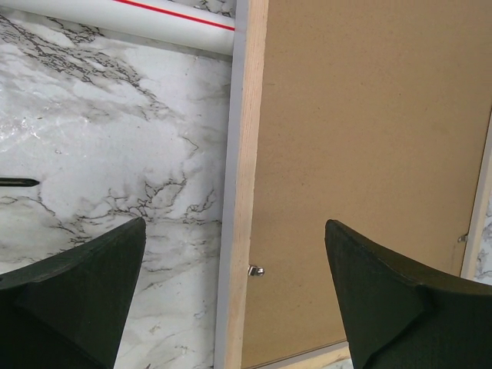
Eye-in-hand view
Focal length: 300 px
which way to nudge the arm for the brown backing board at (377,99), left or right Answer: right
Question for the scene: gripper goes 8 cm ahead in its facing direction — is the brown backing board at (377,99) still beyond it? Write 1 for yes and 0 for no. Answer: 1
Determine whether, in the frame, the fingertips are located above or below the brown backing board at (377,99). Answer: below
